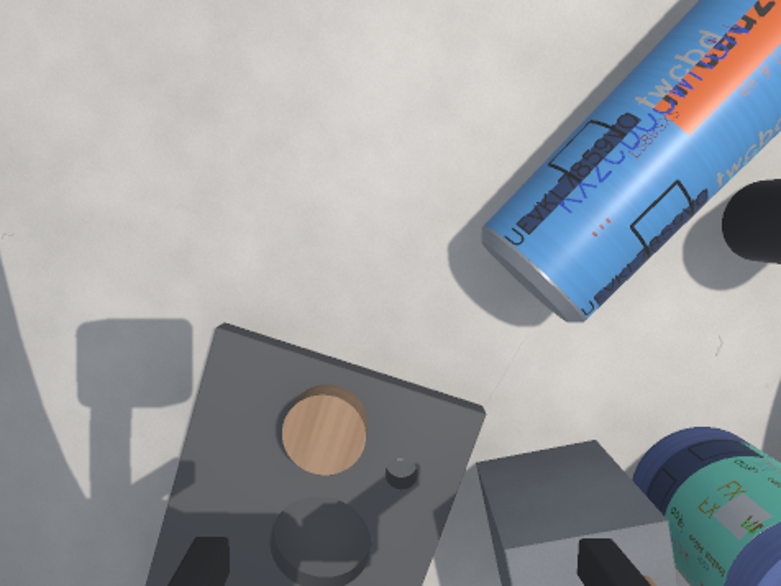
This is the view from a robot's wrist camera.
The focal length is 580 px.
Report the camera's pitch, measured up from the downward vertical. 7 deg
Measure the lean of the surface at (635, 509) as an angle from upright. 0 deg
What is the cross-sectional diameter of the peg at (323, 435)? 3 cm
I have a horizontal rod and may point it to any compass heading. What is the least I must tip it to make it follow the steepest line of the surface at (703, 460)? 90 deg
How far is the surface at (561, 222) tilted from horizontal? 24 deg
